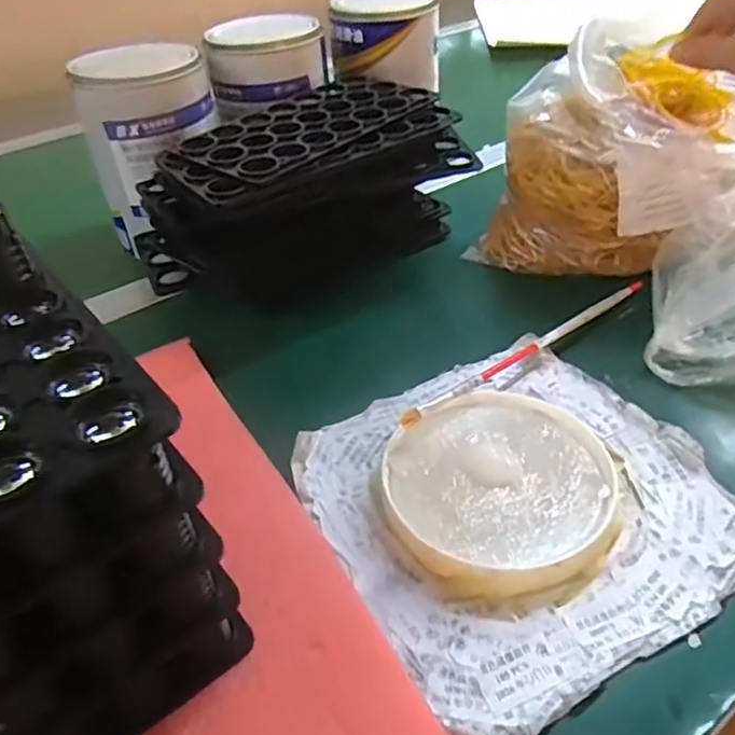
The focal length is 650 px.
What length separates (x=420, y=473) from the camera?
34.9 centimetres

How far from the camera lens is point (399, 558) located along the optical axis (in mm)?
323

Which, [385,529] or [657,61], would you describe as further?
[657,61]

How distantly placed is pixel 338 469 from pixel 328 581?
0.256ft

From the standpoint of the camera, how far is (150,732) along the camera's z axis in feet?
0.855

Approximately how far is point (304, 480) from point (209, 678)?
0.115 metres

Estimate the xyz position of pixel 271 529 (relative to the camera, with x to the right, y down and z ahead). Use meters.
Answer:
(-0.048, 0.081, 0.323)

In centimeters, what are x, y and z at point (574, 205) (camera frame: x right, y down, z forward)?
(14.8, -11.6, 46.2)

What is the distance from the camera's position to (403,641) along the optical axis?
0.292 metres

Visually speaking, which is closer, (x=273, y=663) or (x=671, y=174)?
(x=273, y=663)

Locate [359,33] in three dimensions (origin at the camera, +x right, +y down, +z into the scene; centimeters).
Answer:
(-0.7, -30.8, 59.8)

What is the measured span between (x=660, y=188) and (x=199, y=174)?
30.8 centimetres

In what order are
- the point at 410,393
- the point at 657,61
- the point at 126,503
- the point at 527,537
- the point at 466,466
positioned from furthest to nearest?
the point at 657,61 > the point at 410,393 > the point at 466,466 > the point at 527,537 > the point at 126,503

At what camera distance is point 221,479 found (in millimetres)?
340

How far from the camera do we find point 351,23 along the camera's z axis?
1.956 feet

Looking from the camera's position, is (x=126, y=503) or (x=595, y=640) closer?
(x=126, y=503)

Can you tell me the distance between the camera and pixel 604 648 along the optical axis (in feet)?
0.932

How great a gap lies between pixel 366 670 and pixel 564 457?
0.154 meters

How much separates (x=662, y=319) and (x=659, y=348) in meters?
0.028

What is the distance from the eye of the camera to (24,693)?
8.71 inches

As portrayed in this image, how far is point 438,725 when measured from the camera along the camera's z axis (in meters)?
0.256

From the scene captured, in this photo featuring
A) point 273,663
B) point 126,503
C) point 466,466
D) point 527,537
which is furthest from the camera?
point 466,466
